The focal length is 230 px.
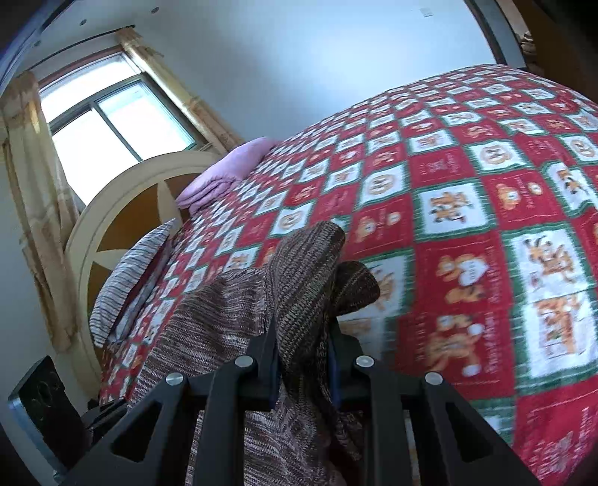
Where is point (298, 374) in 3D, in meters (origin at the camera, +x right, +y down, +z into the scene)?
(-0.001, 0.050, 0.088)

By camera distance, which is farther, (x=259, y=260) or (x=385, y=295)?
(x=259, y=260)

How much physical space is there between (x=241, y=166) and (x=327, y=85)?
1.23 meters

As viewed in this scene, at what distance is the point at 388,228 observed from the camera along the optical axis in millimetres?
263

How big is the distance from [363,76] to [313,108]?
0.54 meters

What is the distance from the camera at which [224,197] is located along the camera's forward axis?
3.413 feet

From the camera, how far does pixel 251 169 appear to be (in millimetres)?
1086

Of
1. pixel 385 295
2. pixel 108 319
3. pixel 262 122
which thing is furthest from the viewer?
pixel 262 122

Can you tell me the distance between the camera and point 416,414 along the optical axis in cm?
5.7

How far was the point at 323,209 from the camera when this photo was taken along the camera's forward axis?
393 millimetres

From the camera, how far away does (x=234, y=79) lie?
161.5 cm

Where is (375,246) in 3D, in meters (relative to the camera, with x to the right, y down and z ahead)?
(0.085, -0.012, 0.255)

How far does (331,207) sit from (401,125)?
0.31 metres

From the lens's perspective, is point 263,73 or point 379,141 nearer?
point 379,141

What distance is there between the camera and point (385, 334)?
0.573 feet

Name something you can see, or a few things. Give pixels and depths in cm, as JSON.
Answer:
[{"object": "headboard", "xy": [123, 209], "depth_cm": 99.3}]

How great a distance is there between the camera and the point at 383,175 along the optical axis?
0.34m

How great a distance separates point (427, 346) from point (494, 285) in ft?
0.25
